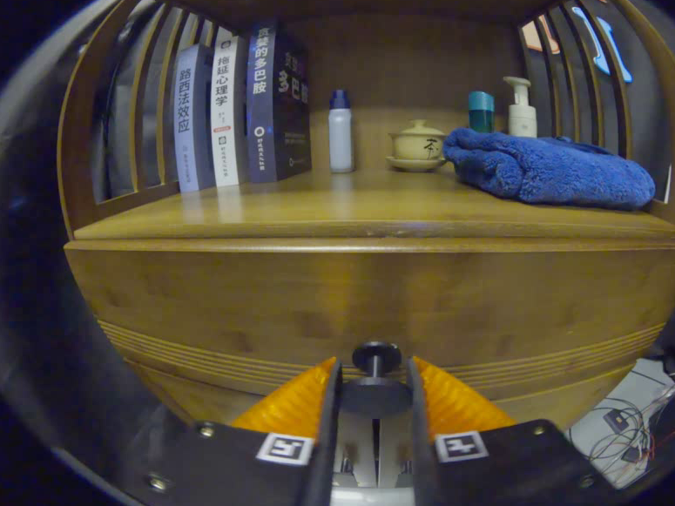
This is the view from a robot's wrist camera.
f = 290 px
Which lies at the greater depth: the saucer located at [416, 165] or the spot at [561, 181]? saucer located at [416, 165]
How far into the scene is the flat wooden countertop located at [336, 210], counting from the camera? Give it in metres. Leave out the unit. 0.159
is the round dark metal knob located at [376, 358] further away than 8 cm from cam yes
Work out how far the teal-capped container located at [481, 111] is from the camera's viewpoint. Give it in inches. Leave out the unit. 12.5
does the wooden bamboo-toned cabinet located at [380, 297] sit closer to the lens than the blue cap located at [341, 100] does yes
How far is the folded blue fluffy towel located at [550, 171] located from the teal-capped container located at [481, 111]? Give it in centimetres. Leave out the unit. 24.7
